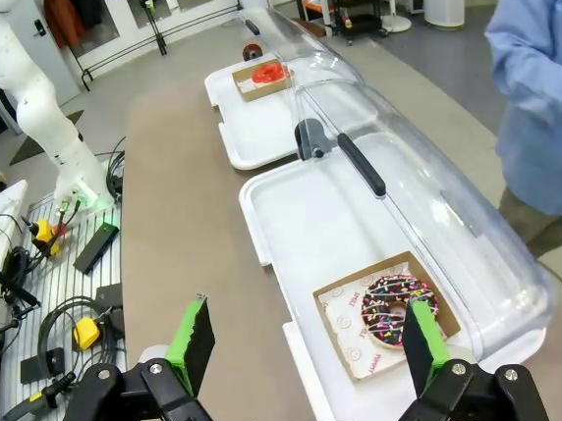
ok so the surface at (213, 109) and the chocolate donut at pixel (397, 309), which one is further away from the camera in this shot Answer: the surface at (213, 109)
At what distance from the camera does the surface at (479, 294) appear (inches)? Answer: ~9.5 in
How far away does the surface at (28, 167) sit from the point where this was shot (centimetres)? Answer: ~283.4 cm
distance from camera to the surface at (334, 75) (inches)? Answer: ~20.2 in
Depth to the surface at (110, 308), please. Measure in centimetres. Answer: ~69.1 cm
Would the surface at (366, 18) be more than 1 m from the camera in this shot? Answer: yes
